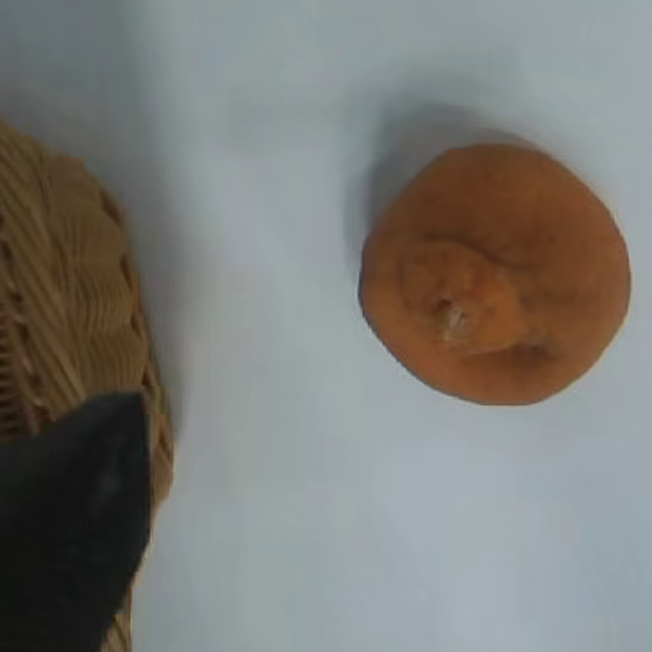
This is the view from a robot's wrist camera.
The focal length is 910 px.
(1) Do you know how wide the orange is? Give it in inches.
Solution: around 3 inches
